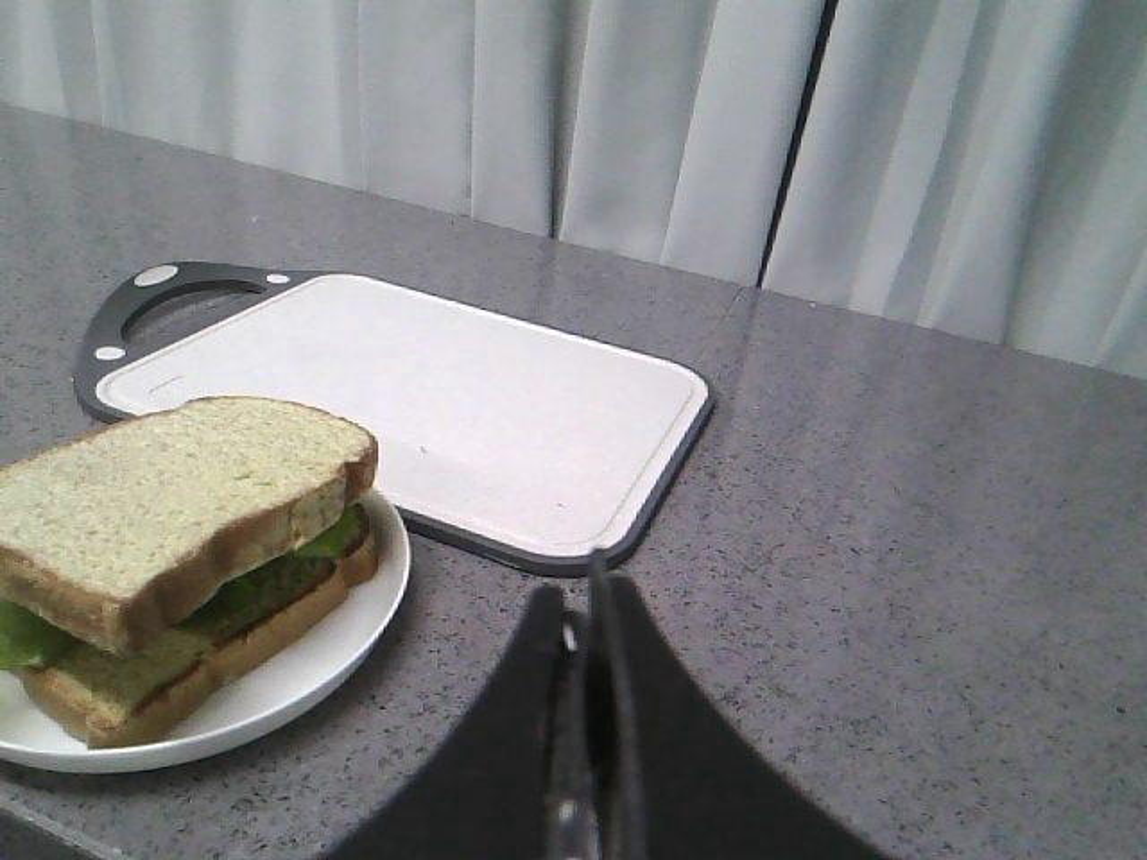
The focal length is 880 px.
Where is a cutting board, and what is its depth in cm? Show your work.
Pixel: (534, 443)
Edges: (92, 321), (668, 485)
Apparent size = √((668 − 92)² + (485 − 321)²) = 599 px
True size ≈ 36.2 cm
Depth = focal length × true size ÷ apparent size = 880 × 36.2 ÷ 599 = 53.2 cm
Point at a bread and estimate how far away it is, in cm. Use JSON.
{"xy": [133, 518], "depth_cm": 30.1}
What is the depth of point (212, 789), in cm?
28.8
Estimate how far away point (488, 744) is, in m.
0.077
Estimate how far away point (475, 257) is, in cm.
76.2
